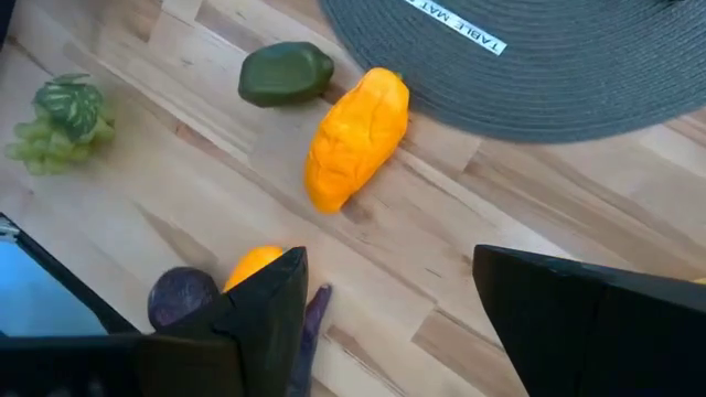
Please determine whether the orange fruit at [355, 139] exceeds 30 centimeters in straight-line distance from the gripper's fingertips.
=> Nope
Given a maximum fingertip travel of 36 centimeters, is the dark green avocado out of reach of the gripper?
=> Nope
